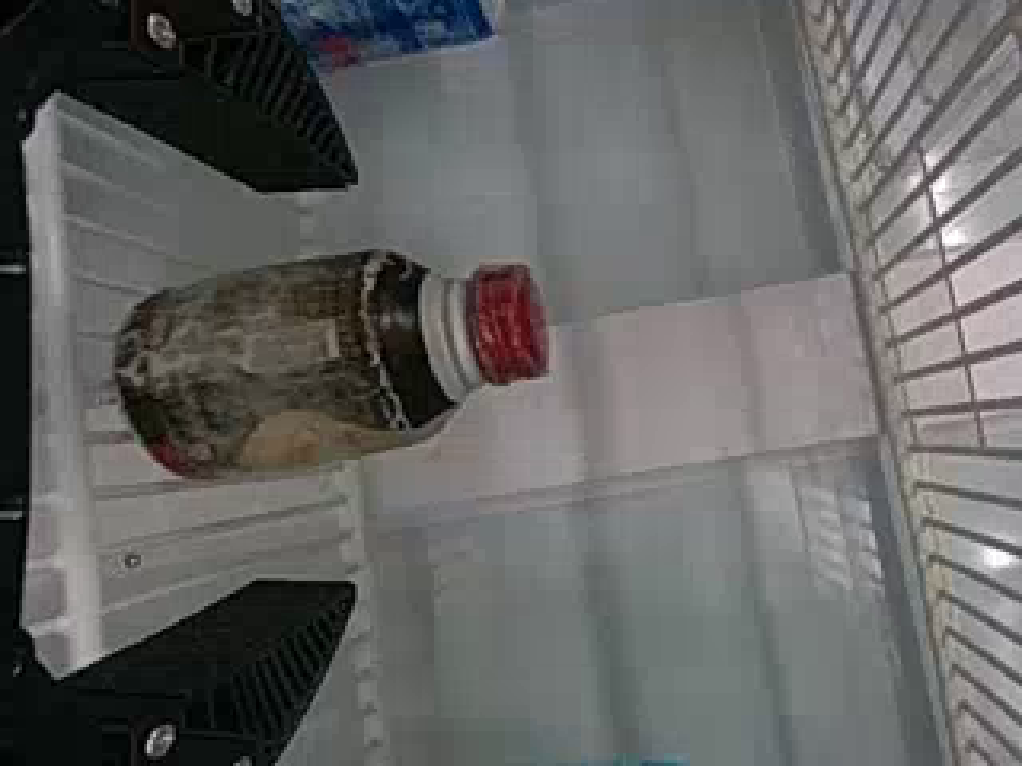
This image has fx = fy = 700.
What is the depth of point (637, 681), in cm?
36.0
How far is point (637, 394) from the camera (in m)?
0.352
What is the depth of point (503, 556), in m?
0.372
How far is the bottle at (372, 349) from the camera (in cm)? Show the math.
True size ~ 12.8 cm
Edge pixels: (123, 399), (540, 316)
Size in the image = sqrt((540 - 123)**2 + (399 - 316)**2) = 425 px
Depth = focal length * true size / size in the image = 700 * 12.8 / 425 = 21.1 cm
